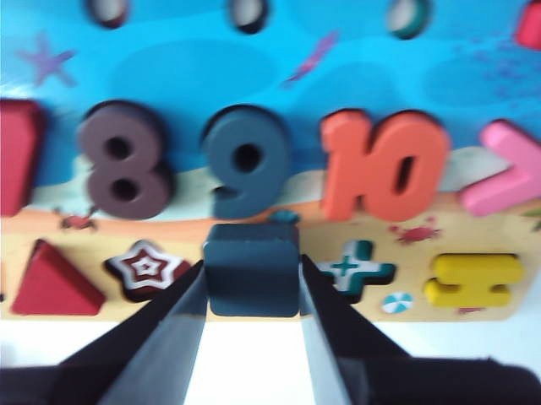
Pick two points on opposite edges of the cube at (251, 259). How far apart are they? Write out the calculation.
Physical span ≈ 3.3 cm
Edge pixels: (251, 224), (251, 315)
Apparent span = 315 - 224 = 91 px
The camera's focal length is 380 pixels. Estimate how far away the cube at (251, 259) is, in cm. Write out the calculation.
Depth = focal length × physical span / apparent span = 380 × 3.3 / 91 = 13.8 cm
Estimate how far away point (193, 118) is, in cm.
12.1
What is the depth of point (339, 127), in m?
0.117
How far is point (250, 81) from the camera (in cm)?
11.5
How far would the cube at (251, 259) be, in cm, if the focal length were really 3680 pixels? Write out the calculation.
Depth = focal length × physical span / apparent span = 3680 × 3.3 / 91 = 133.5 cm
